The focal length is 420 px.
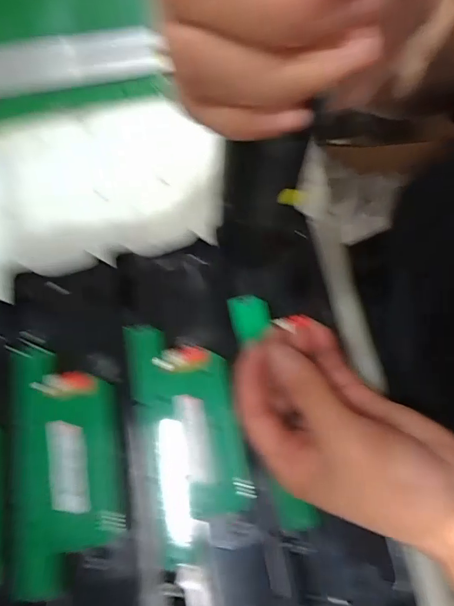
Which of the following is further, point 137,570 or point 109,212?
point 109,212

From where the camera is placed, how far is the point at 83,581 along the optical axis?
0.735 ft

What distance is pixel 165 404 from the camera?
0.251 meters

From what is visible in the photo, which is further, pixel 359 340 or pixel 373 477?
pixel 359 340

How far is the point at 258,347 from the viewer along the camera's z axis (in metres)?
0.204

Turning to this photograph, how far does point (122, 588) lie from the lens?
0.224 meters

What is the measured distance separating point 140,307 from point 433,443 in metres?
0.194

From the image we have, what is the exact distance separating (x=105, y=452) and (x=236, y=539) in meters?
0.092

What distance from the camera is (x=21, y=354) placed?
0.883 feet

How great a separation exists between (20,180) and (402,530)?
1.063 feet

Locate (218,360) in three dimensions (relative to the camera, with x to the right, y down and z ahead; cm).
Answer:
(-0.6, 3.7, 25.8)

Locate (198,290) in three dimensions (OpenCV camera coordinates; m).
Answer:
(-0.020, -0.007, 0.291)

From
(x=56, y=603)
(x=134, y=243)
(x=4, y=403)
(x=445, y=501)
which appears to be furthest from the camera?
(x=134, y=243)

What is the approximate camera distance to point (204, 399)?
0.825 ft

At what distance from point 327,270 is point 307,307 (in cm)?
3.0

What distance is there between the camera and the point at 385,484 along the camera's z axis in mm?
168

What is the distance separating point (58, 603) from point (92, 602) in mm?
18

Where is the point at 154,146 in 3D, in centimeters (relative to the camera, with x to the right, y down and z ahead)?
(-5.3, -11.3, 31.7)

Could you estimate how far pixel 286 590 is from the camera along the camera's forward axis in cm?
21.7

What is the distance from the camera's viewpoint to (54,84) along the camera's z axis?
36.1 centimetres

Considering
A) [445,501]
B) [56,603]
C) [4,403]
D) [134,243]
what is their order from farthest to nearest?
[134,243] → [4,403] → [56,603] → [445,501]

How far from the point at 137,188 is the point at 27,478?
20.6 centimetres
